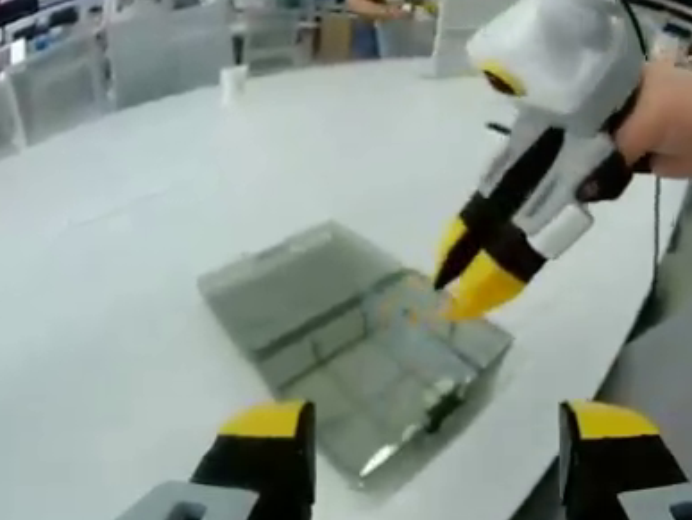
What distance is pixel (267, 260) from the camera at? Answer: About 379 millimeters
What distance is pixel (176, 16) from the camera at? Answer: About 974 millimeters
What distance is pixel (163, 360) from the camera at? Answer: About 307 millimeters
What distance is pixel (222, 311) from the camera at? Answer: About 323 millimeters
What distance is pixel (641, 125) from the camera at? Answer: About 146 millimeters
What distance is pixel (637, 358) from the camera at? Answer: About 281 millimeters
